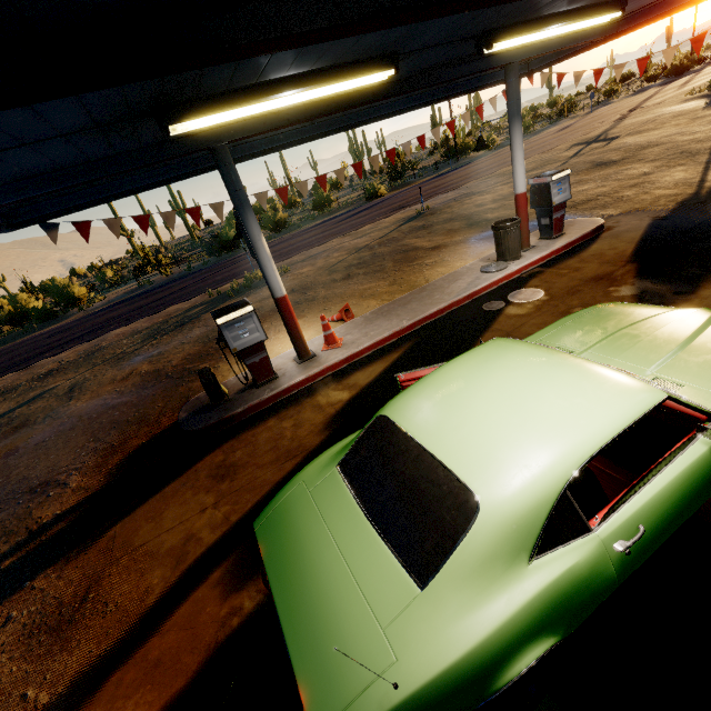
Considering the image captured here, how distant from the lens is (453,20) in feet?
13.2

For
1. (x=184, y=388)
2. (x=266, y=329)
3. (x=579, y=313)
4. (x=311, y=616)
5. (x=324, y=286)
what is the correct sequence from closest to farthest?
1. (x=311, y=616)
2. (x=579, y=313)
3. (x=184, y=388)
4. (x=266, y=329)
5. (x=324, y=286)

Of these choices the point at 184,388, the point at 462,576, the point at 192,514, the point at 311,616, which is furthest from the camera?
the point at 184,388

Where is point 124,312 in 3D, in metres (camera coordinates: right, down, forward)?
(-11.43, -2.12, 17.62)

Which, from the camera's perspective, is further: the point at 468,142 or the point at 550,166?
the point at 468,142

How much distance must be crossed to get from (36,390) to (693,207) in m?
19.1

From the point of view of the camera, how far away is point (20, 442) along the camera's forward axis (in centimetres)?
820

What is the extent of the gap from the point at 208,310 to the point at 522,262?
10.6 meters

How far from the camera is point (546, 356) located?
293 cm

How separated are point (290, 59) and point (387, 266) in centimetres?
838

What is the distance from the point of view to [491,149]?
3222cm

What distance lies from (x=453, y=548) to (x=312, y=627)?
0.99 metres

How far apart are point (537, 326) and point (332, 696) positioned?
5843 millimetres

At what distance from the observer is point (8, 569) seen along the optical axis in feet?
15.6

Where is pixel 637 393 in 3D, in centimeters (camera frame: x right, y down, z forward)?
(187, 25, 236)

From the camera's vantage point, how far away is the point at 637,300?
5.91 m

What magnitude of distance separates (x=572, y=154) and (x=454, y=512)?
22.4 metres

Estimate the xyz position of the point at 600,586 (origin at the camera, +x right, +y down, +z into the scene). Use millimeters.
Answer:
(1420, 1336, 2061)

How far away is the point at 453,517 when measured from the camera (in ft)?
6.86

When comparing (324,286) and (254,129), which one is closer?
(254,129)

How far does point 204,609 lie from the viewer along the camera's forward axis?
3.46 meters

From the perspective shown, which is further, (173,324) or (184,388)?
(173,324)

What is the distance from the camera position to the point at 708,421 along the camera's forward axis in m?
2.55
